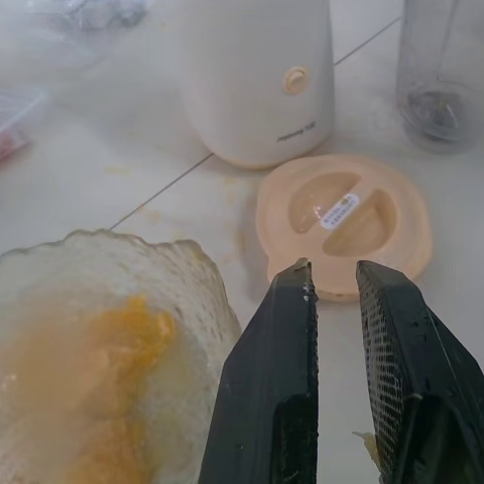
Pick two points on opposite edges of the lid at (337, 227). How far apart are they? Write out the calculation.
True size ~ 12.3 cm
Edge pixels: (259, 237), (426, 217)
Size in pixels = sqrt((426 - 259)**2 + (237 - 217)**2) = 168 px
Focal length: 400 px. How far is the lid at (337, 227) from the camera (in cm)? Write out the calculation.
Distance from the camera = focal length * true size / size in pixels = 400 * 12.3 / 168 = 29.3 cm
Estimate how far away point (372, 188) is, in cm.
30.2
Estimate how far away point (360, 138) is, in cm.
36.7
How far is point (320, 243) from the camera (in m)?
0.272
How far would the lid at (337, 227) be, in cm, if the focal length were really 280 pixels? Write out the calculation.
Distance from the camera = focal length * true size / size in pixels = 280 * 12.3 / 168 = 20.5 cm
